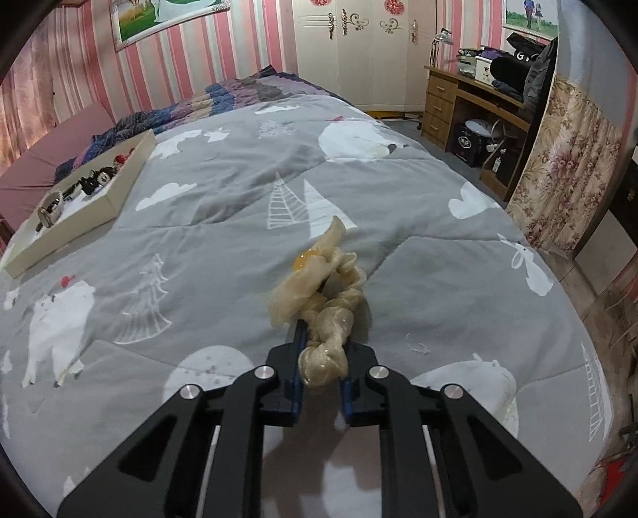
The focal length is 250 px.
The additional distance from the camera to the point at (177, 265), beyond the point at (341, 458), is 0.077m.
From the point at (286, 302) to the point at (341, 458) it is 0.082m.
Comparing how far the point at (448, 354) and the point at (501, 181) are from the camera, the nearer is the point at (448, 354).
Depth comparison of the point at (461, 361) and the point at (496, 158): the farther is the point at (496, 158).
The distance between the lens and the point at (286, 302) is 0.116m.
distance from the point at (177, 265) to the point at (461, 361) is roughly 0.198m
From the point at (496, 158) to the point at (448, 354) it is 2.006m.
